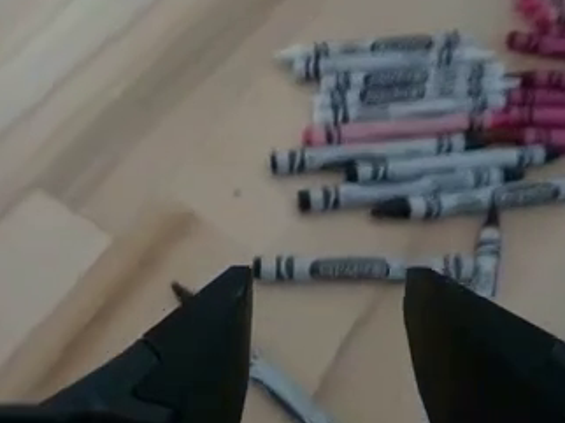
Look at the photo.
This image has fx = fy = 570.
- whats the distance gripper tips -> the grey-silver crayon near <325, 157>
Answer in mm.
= 123
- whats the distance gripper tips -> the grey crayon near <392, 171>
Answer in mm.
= 123
